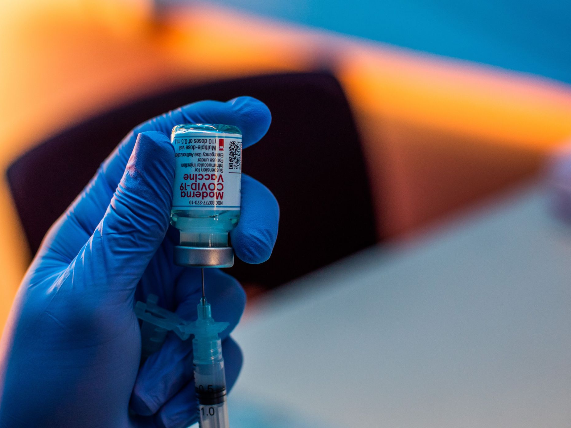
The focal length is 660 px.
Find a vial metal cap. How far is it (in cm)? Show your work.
Position in the image: (203, 257)
Opposite edges: (173, 255), (232, 257)
Size in the image = √((232 − 173)² + (257 − 255)²) = 59 px
Actual size ≈ 2.0 cm
Depth = focal length × actual size / size in the image = 660 × 2.0 / 59 = 22.4 cm
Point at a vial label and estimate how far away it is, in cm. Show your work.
Position in the image: (207, 171)
Opposite edges: (205, 132), (210, 208)
Size in the image = √((210 − 205)² + (208 − 132)²) = 76 px
Actual size ≈ 2.5 cm
Depth = focal length × actual size / size in the image = 660 × 2.5 / 76 = 21.7 cm
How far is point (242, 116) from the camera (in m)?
0.257
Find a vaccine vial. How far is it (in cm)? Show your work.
Position in the image: (206, 193)
Opposite edges: (203, 266), (209, 124)
Size in the image = √((209 − 203)² + (266 − 124)²) = 142 px
Actual size ≈ 4.8 cm
Depth = focal length × actual size / size in the image = 660 × 4.8 / 142 = 22.3 cm
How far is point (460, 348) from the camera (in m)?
0.335
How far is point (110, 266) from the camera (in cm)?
23.3
